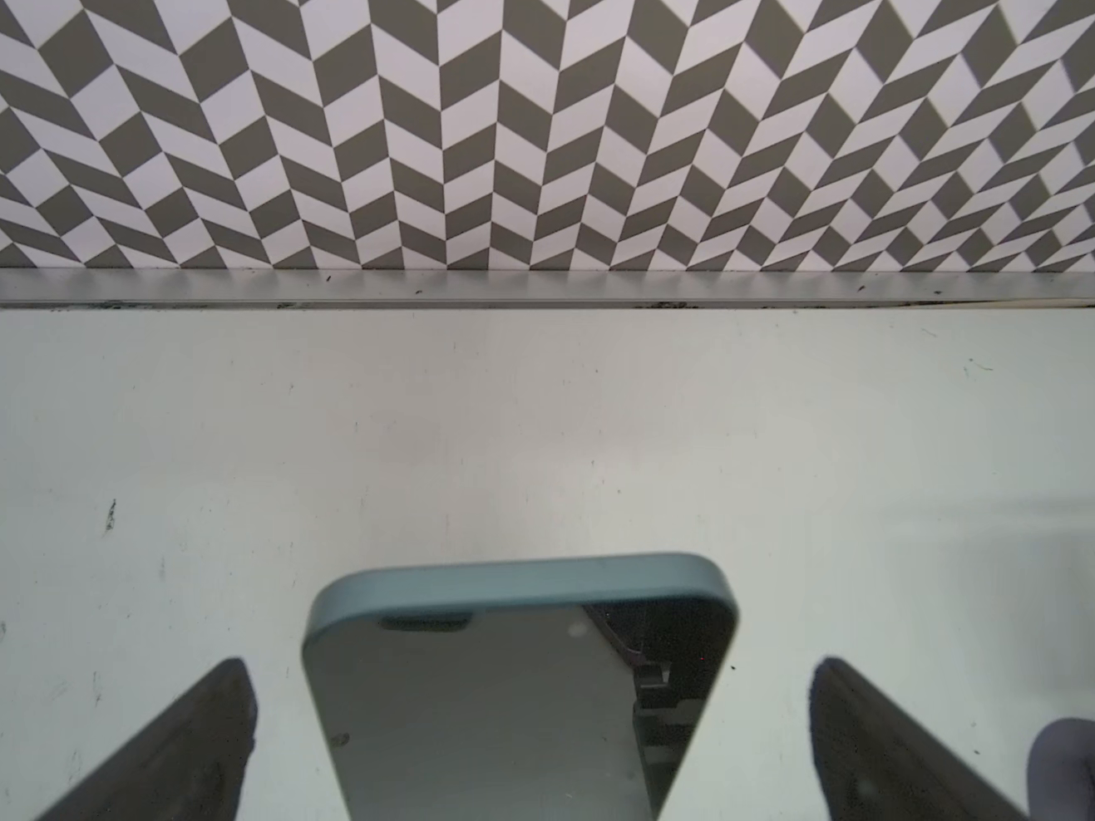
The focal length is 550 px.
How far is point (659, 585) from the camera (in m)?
0.088
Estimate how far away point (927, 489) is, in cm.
28.9
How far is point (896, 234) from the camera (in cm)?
33.7
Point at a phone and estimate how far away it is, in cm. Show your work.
Location: (467, 642)
Edge pixels: (310, 687), (711, 687)
Size in pixels = 711 - 310 = 401 px
Physical size ≈ 7.3 cm
Distance = focal length · physical size / size in pixels = 550 · 7.3 / 401 = 10.0 cm
